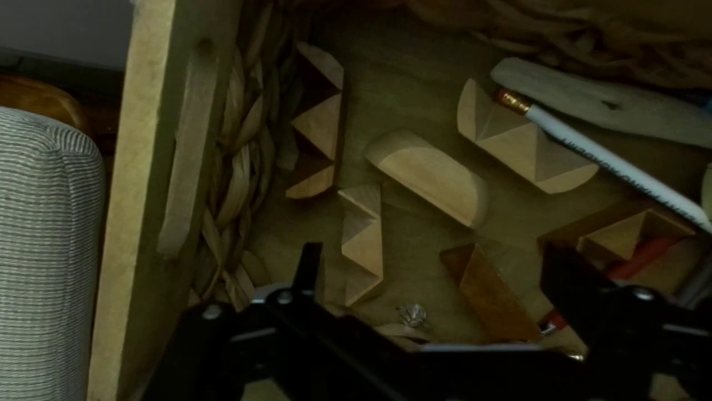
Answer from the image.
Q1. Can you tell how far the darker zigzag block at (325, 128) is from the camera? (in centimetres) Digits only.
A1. 19.7

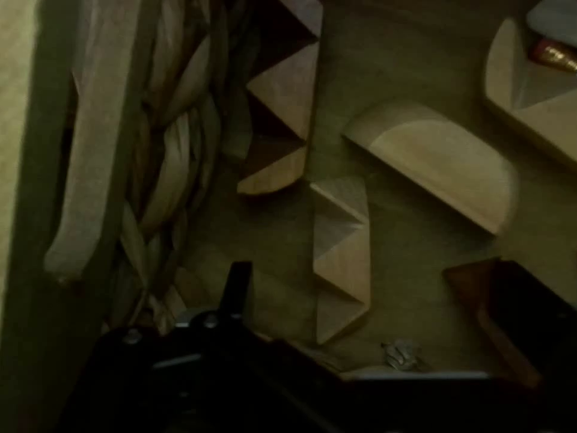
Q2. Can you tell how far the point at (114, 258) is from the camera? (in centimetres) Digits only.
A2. 12.6

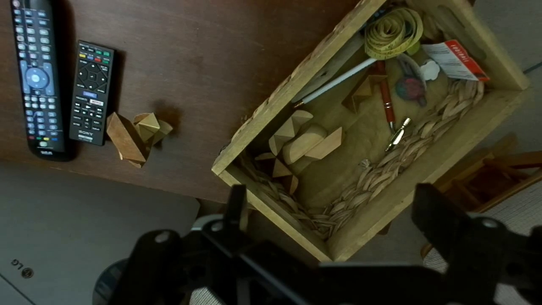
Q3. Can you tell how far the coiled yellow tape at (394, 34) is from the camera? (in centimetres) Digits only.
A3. 36.5

